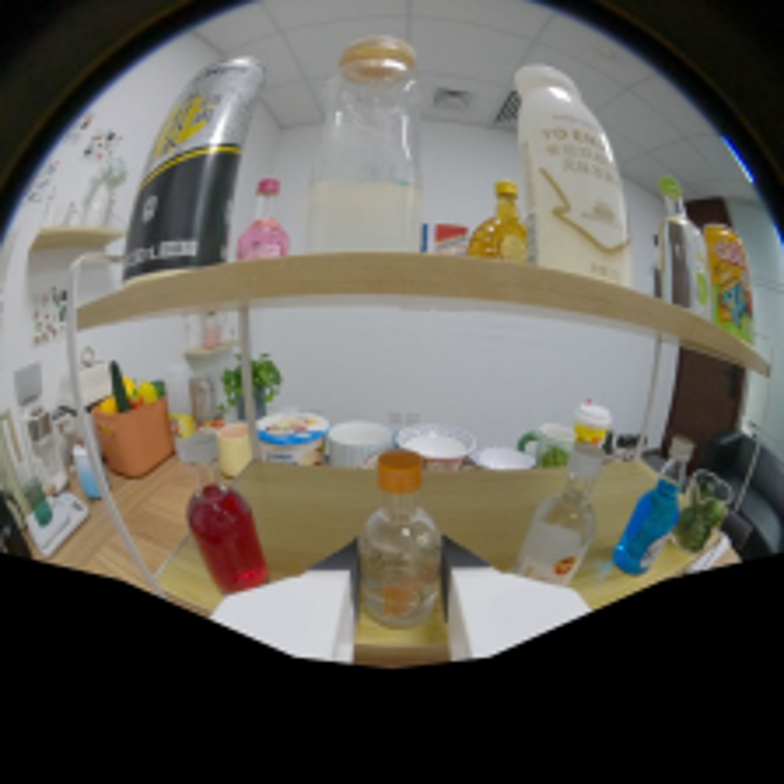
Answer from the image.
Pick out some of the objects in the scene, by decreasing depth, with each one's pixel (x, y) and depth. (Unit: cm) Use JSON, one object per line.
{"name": "clear glass bottle", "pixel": [211, 323], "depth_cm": 116.8}
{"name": "white bowl", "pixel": [488, 456], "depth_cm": 59.0}
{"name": "white bowl", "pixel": [351, 442], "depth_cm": 57.1}
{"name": "white bowl", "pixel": [439, 446], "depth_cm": 54.4}
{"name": "small pink bottle", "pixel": [264, 236], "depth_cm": 18.7}
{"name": "small yellow bottle", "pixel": [502, 236], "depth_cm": 18.6}
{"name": "red liquid bottle", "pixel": [222, 523], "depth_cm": 12.4}
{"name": "clear glass bottle", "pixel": [561, 530], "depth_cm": 12.1}

